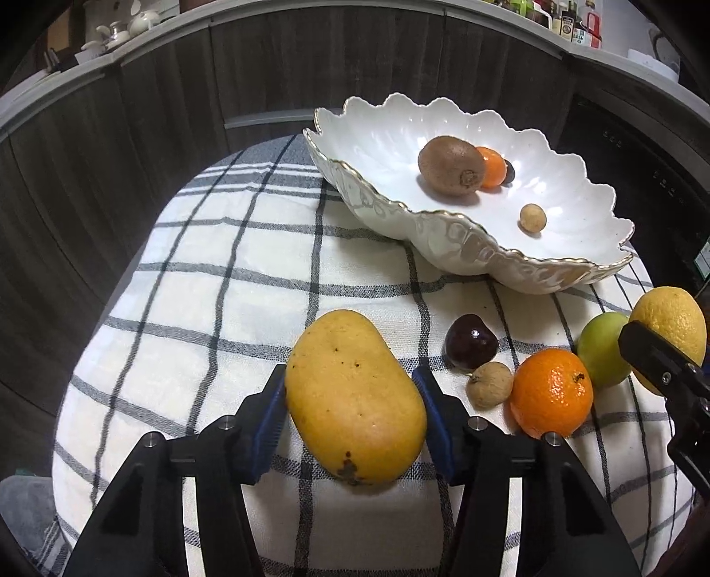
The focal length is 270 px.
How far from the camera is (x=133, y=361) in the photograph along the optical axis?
0.124m

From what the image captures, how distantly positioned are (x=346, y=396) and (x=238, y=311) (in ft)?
0.308

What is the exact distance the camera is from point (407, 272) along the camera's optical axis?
17.2 centimetres

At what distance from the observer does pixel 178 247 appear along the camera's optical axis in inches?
7.27

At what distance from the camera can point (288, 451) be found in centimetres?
10.6

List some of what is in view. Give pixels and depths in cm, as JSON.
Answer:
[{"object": "small orange", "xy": [493, 166], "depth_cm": 21.0}, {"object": "checked cloth", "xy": [199, 310], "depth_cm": 14.9}, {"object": "kiwi", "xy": [451, 164], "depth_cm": 18.6}, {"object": "longan", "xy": [532, 217], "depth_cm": 18.2}]

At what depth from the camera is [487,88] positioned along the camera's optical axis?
0.487 meters

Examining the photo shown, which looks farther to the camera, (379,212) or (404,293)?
(404,293)

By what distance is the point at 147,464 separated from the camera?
0.048 metres

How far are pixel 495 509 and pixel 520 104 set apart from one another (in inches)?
34.09

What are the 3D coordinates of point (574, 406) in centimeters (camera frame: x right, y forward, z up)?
(10.0, 8.5, -4.7)

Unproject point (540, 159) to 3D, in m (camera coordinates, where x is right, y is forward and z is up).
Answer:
(0.218, 0.227, 0.165)

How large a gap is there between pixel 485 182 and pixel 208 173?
30.2 centimetres

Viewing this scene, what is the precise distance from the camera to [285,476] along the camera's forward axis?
0.099 metres

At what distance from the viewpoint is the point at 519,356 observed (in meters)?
0.138

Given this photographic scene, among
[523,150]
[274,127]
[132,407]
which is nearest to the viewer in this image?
[132,407]

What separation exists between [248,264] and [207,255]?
38 millimetres

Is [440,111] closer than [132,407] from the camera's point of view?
No
